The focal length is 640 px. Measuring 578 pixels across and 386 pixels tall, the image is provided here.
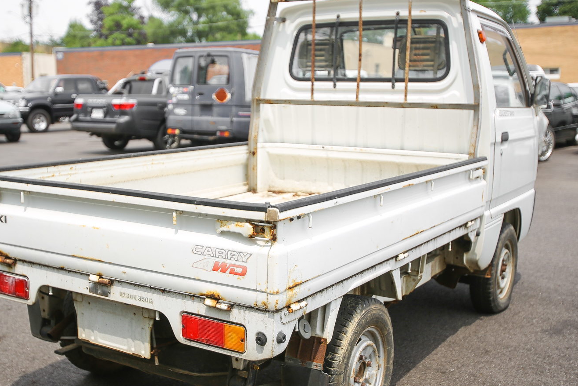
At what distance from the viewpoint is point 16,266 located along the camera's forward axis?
3.21 meters

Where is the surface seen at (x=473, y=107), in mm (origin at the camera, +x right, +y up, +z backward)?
(1277, 591, -4525)

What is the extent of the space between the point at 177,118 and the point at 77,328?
35.5 ft

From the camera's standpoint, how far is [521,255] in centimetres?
713

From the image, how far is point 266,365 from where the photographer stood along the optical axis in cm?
313

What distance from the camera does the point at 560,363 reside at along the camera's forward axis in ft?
14.1

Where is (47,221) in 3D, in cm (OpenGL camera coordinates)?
(-117, -14, -304)

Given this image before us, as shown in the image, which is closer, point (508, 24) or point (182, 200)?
point (182, 200)

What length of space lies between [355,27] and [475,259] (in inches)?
78.8

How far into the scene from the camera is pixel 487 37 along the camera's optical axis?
4866 millimetres

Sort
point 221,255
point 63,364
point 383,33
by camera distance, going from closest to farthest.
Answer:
point 221,255
point 63,364
point 383,33

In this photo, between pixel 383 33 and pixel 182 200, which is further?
pixel 383 33

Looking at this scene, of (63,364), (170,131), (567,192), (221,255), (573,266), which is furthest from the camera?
(170,131)

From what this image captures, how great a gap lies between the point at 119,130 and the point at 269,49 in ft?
33.4

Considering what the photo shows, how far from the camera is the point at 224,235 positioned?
2.59 m

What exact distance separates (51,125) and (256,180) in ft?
76.8

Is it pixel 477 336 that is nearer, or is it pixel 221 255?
pixel 221 255

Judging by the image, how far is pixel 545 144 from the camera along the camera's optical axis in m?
15.4

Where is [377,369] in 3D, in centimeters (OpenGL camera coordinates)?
(47, -94, -338)

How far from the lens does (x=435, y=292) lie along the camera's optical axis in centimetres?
596

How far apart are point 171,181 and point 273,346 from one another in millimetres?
2263

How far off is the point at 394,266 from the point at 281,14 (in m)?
2.74

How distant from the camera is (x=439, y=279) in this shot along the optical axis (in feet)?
16.4
